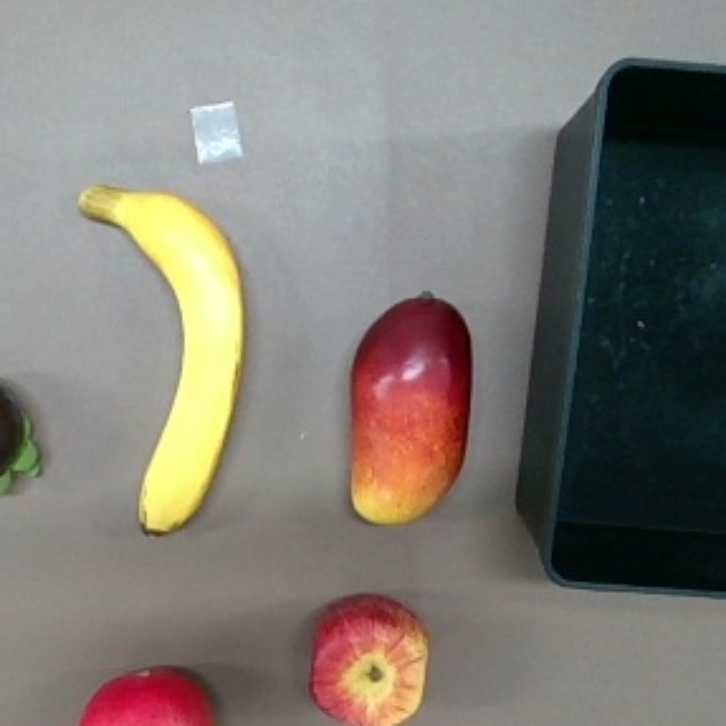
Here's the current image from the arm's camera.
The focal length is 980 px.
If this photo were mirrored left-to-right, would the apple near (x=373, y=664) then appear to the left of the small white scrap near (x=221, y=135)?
Yes.
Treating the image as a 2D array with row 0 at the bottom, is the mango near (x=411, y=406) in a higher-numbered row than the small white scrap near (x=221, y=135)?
No.
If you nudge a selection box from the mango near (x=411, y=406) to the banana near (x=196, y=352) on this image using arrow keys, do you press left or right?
Left.
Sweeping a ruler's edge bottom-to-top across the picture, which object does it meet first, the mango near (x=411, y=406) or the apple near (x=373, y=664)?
The apple.
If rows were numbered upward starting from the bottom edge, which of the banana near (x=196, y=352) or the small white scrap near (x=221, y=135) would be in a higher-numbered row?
The small white scrap.
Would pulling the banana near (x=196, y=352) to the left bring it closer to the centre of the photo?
No.
